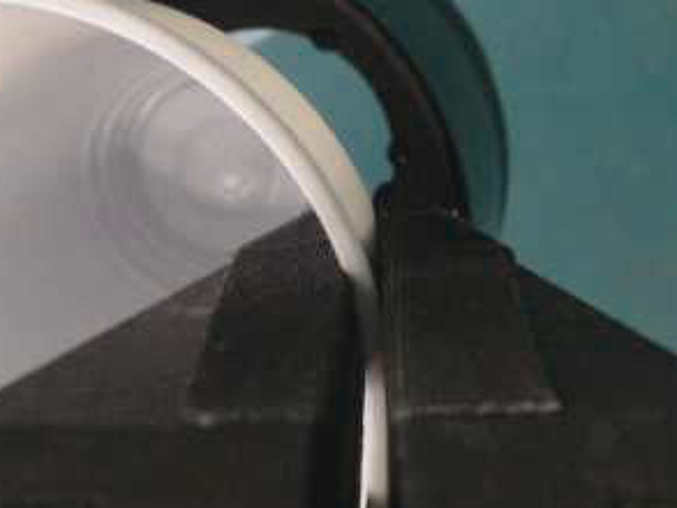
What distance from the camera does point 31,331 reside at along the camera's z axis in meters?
0.184

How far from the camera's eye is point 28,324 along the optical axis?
0.602 feet

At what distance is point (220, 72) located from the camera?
0.134 metres

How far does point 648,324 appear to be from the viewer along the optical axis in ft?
1.027

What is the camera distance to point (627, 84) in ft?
1.012

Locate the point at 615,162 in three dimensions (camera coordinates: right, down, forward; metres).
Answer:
(0.058, -0.019, 0.311)

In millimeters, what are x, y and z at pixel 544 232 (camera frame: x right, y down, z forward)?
(43, -5, 315)

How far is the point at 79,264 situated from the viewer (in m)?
0.187

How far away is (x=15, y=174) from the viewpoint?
180mm

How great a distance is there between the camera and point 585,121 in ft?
1.020

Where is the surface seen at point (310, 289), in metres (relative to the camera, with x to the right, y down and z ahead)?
(-0.002, 0.003, 0.121)

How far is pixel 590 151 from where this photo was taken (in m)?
0.311
